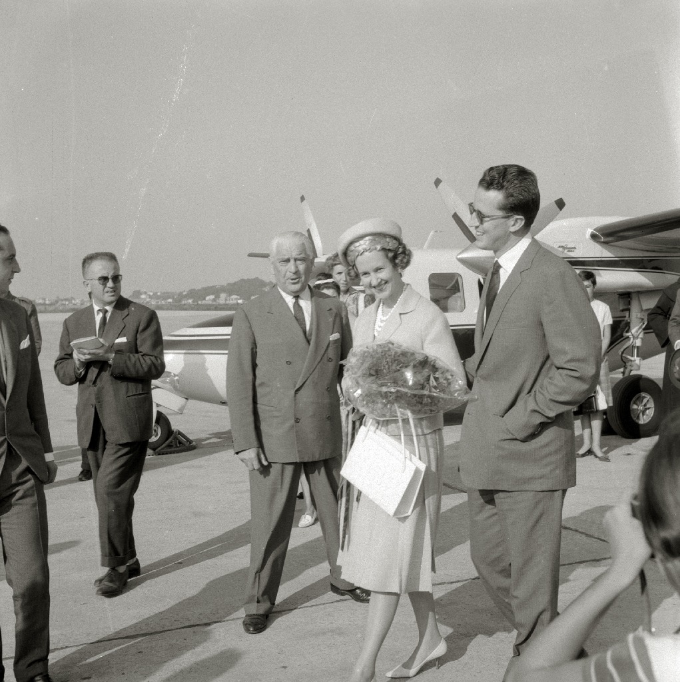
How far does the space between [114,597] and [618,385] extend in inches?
264

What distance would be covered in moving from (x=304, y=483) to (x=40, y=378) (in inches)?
116

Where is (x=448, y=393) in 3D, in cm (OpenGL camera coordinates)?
(45, -22, -312)

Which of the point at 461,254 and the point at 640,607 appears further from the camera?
the point at 461,254

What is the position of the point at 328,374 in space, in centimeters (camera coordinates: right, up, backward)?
(-6, -17, -393)

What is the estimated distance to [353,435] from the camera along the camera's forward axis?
3.51 meters

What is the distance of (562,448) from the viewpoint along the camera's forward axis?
2949 mm

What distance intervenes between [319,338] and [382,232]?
2.61 ft

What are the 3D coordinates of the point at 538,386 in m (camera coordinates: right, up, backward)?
(0.76, -0.18, -2.90)

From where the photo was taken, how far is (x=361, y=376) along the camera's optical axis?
3107 millimetres

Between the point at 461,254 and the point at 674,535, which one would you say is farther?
the point at 461,254

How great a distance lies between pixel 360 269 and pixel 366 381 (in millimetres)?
567

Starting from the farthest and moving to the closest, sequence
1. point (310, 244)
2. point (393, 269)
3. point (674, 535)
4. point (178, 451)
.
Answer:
point (178, 451), point (310, 244), point (393, 269), point (674, 535)

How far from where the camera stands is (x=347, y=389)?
318 cm

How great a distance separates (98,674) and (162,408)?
7.59m

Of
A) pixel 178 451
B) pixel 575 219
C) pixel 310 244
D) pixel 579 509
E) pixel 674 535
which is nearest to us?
pixel 674 535

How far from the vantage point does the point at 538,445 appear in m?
2.92

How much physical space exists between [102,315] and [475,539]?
2703 millimetres

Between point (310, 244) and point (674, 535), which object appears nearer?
point (674, 535)

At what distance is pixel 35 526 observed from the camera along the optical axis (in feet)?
10.0

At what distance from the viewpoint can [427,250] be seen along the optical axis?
32.6 ft

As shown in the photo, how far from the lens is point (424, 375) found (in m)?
3.09

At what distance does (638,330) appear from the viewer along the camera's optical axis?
9.80 meters
